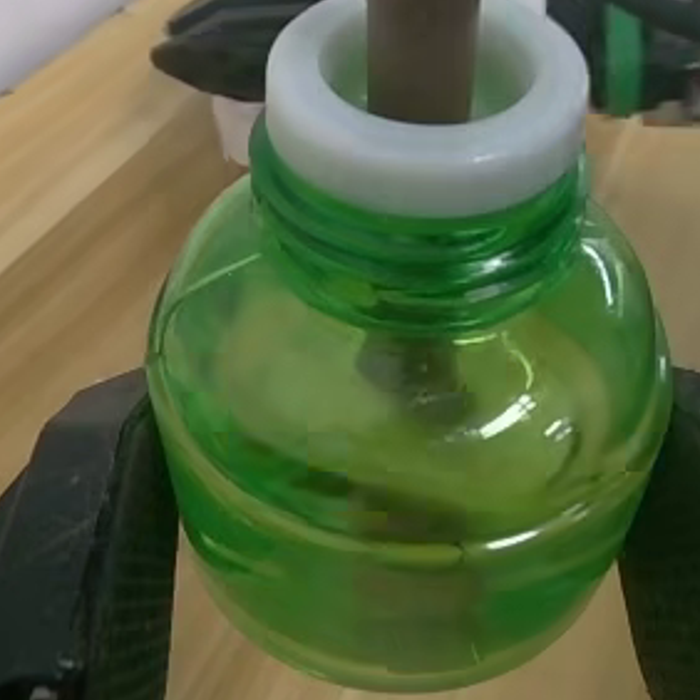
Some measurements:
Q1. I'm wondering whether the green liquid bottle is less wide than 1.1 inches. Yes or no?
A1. No

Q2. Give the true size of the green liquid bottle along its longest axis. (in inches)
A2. 2.2 inches

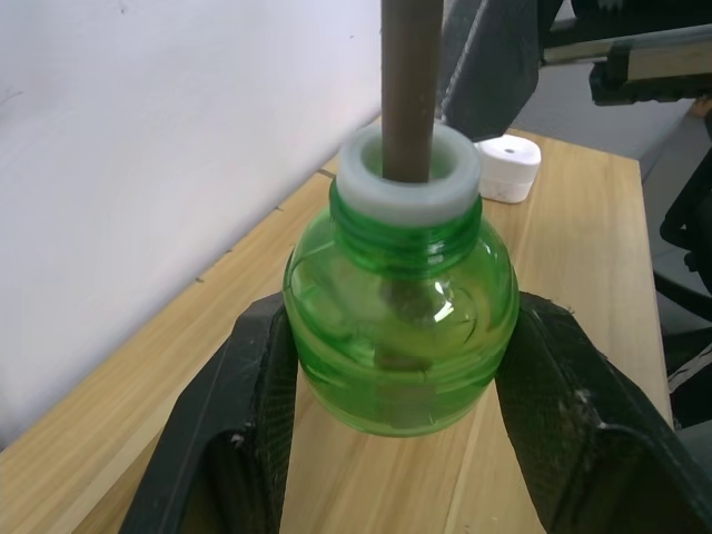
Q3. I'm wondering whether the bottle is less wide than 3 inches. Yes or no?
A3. Yes

